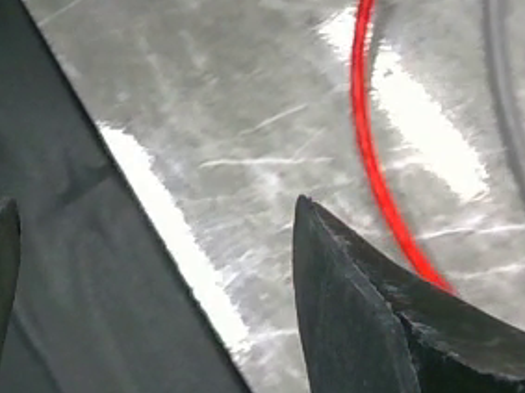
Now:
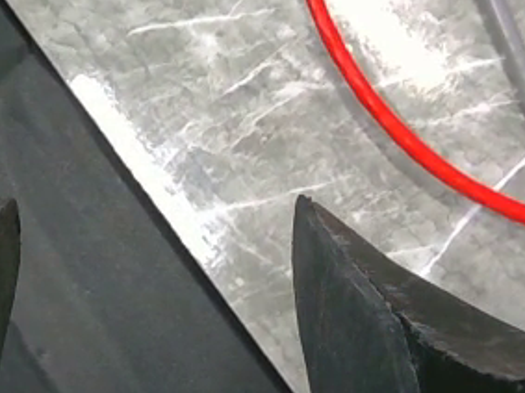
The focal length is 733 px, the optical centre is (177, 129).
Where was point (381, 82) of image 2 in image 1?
[423, 234]
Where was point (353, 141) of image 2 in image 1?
hidden
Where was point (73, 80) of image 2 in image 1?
[148, 201]
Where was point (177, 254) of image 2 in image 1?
[227, 370]
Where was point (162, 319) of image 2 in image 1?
out of view
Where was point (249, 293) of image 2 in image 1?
out of view
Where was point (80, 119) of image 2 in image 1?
[151, 237]
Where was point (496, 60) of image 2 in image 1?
out of view
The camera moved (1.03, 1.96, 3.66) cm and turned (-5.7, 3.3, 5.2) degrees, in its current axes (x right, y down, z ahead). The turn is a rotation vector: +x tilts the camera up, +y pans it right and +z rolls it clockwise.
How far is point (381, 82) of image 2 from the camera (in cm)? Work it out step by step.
Match in image 1: (423, 234)
Lens distortion: small
Without the rotation = (423, 234) rotated by (5.7, -3.3, -5.2) degrees = (380, 139)
Shift in y = 139 − 82 = 57 px
Pixels from centre = 139 − 129 = 10 px
Depth = (focal length × move down − pixels from centre × move ahead) ÷ shift = (733 × 1.96 − 10 × 3.66) ÷ 57 = (1436.68 − 36.6) ÷ 57 = 1400.08 ÷ 57 = 24.6 cm
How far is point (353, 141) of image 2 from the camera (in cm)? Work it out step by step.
Match in image 1: hidden, so can't triangulate
Estimated depth ≈ 24.1 cm
